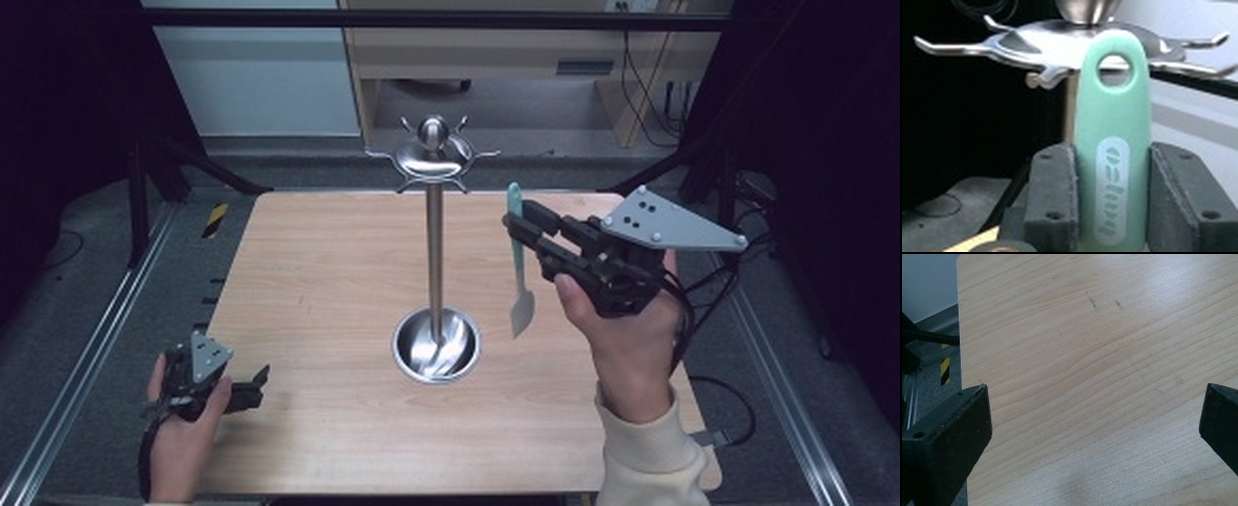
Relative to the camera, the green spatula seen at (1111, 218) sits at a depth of 0.104 meters.
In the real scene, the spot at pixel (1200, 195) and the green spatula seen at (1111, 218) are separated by 0.028 meters, point to point.
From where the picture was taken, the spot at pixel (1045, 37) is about 0.190 meters away.
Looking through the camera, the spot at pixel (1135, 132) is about 0.098 meters away.
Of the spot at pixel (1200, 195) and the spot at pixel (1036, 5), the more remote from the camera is the spot at pixel (1036, 5).
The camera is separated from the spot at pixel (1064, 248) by 0.075 meters.
